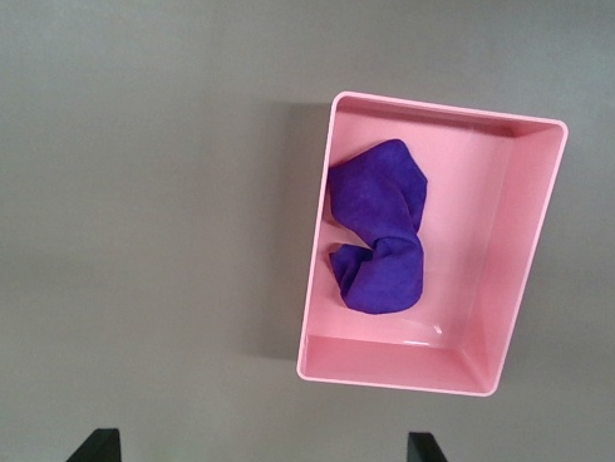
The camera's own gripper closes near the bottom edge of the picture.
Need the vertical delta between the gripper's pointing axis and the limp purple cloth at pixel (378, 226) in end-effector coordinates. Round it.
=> Should be 6 cm up.
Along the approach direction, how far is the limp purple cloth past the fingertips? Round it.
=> 39 cm more.
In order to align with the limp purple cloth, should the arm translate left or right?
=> Right.
